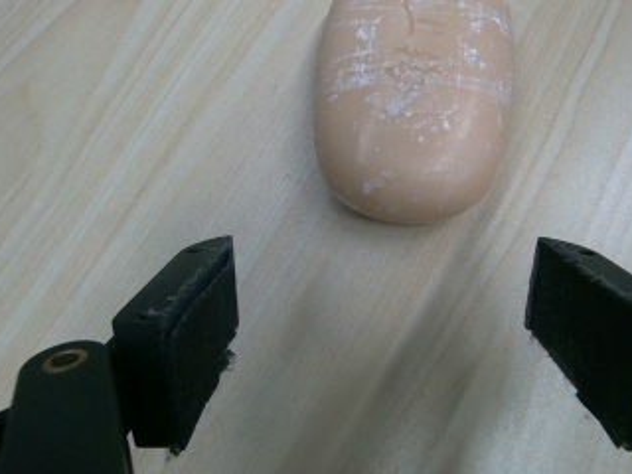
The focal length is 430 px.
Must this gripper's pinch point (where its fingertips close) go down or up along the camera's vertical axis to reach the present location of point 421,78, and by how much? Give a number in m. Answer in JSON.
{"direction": "up", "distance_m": 0.051}

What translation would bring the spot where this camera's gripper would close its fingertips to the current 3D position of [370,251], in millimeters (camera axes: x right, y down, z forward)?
(-1, -3, 20)

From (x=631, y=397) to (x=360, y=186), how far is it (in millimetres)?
75

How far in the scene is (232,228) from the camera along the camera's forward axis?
0.14m

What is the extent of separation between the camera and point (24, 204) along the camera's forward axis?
15.1 cm

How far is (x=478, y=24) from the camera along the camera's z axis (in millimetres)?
118

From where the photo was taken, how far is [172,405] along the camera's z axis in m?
0.07

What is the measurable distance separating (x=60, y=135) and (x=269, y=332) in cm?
10.2

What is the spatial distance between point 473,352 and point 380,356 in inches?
1.07

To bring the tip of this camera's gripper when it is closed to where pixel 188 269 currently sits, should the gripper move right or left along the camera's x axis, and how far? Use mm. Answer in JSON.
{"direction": "left", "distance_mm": 41}

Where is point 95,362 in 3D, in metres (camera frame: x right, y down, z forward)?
(-0.033, 0.019, 0.066)

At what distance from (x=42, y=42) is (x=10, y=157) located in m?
0.05

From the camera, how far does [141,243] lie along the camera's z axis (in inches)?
5.62

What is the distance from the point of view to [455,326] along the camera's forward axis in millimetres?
125

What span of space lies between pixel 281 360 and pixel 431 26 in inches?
4.16

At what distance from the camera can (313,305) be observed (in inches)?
5.17

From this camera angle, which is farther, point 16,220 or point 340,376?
point 16,220

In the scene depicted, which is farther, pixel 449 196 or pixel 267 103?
pixel 267 103

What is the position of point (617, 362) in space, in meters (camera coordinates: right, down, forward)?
(0.051, 0.021, 0.069)

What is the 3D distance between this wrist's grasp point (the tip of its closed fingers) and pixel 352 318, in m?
0.03

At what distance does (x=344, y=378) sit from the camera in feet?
0.41

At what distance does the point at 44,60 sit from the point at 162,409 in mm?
152

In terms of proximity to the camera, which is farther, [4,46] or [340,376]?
[4,46]

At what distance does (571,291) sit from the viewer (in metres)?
0.08

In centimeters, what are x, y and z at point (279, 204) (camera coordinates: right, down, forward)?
(-1.1, -1.0, 14.0)
